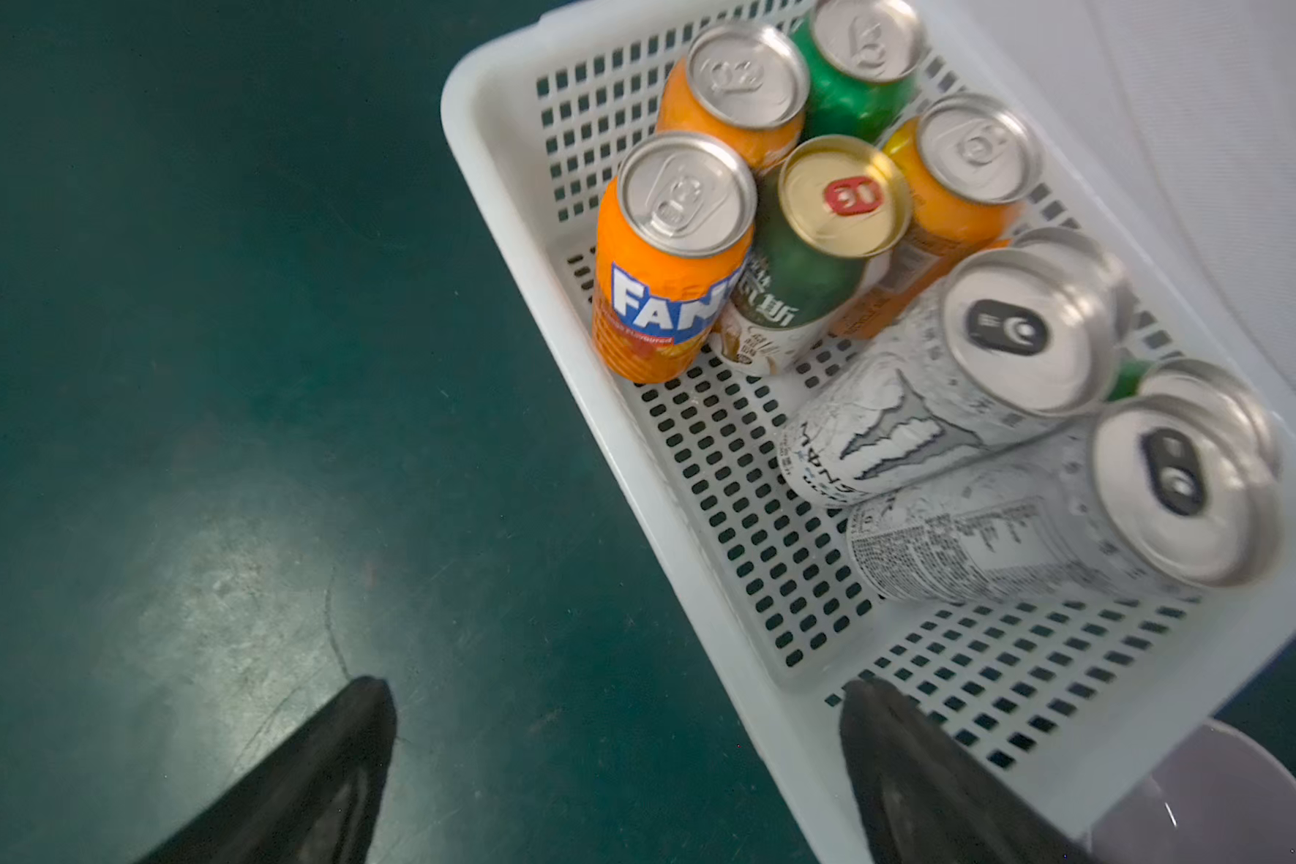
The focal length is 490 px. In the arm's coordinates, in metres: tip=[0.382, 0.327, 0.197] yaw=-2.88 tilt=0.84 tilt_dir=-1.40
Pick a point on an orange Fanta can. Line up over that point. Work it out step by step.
Orange Fanta can: at (665, 288)
Going straight down, the gripper lands at: (573, 665)
Gap right in the picture ≈ 0.028 m
Gap up in the picture ≈ 0.137 m
Picture right, in the arm's axes = (cos(yaw), sin(yaw)) = (cos(-2.88), sin(-2.88)) = (-0.966, -0.259)
Picture up, in the arm's axes = (-sin(yaw), cos(yaw)) = (0.259, -0.966)
Move = gap right · picture right + gap up · picture up = 0.028 · (-0.966, -0.259) + 0.137 · (0.259, -0.966) = (0.008, -0.140) m
Target = tip + move = (0.382, 0.327) + (0.008, -0.140) = (0.390, 0.187) m
Length of the move = √(0.008² + (-0.140)²) = 0.140 m
Lined up before the move (within 0.02 m)? 0.140 ≥ 0.02, so no
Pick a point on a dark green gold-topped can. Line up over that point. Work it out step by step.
Dark green gold-topped can: at (843, 196)
Going straight down, the gripper lands at: (573, 665)
Gap right in the picture ≈ 0.104 m
Gap up in the picture ≈ 0.177 m
Picture right, in the arm's axes = (cos(yaw), sin(yaw)) = (cos(-2.88), sin(-2.88)) = (-0.966, -0.259)
Picture up, in the arm's axes = (-sin(yaw), cos(yaw)) = (0.259, -0.966)
Move = gap right · picture right + gap up · picture up = 0.104 · (-0.966, -0.259) + 0.177 · (0.259, -0.966) = (-0.055, -0.198) m
Target = tip + move = (0.382, 0.327) + (-0.055, -0.198) = (0.327, 0.129) m
Length of the move = √((-0.055)² + (-0.198)²) = 0.205 m
Lined up before the move (within 0.02 m)? 0.205 ≥ 0.02, so no
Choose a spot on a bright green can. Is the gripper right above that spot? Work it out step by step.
Bright green can: at (856, 83)
Going straight down, the gripper lands at: (573, 665)
Gap right in the picture ≈ 0.122 m
Gap up in the picture ≈ 0.243 m
Picture right, in the arm's axes = (cos(yaw), sin(yaw)) = (cos(-2.88), sin(-2.88)) = (-0.966, -0.259)
Picture up, in the arm's axes = (-sin(yaw), cos(yaw)) = (0.259, -0.966)
Move = gap right · picture right + gap up · picture up = 0.122 · (-0.966, -0.259) + 0.243 · (0.259, -0.966) = (-0.055, -0.266) m
Target = tip + move = (0.382, 0.327) + (-0.055, -0.266) = (0.327, 0.061) m
Length of the move = √((-0.055)² + (-0.266)²) = 0.272 m
Lined up (within 0.02 m)? 0.272 ≥ 0.02, so no
